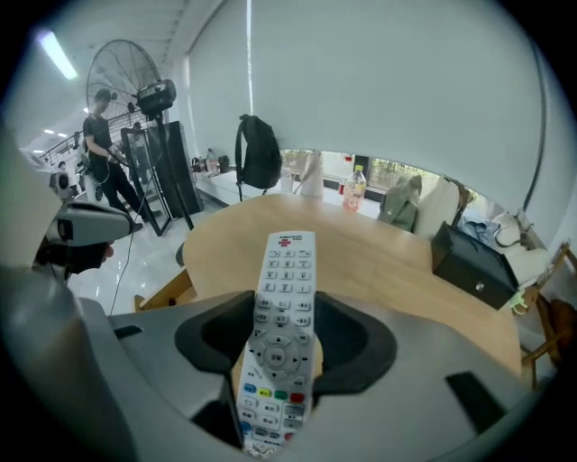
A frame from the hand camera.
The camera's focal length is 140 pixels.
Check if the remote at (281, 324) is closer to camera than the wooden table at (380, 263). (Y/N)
Y
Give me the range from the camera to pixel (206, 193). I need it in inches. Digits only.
71.6
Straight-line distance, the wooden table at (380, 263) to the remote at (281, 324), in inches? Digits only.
10.9
